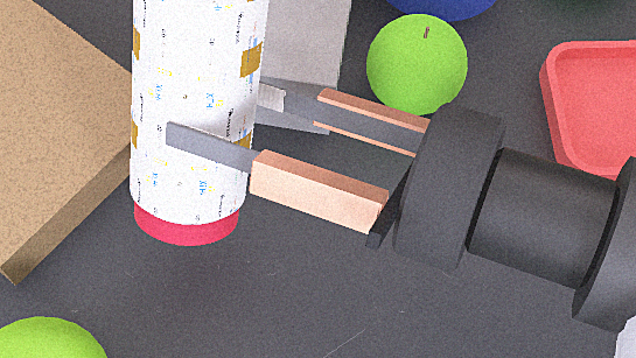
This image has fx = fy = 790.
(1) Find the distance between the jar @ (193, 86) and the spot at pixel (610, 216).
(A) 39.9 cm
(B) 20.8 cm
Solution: B
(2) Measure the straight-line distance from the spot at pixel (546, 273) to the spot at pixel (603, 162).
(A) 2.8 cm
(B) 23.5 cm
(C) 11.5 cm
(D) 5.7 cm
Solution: B
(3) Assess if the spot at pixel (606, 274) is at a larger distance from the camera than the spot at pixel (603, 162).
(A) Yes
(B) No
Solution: B
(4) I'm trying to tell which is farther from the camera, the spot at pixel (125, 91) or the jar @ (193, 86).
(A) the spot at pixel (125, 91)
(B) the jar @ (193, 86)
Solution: A
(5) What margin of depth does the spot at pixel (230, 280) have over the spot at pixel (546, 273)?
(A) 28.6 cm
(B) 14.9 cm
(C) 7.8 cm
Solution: B
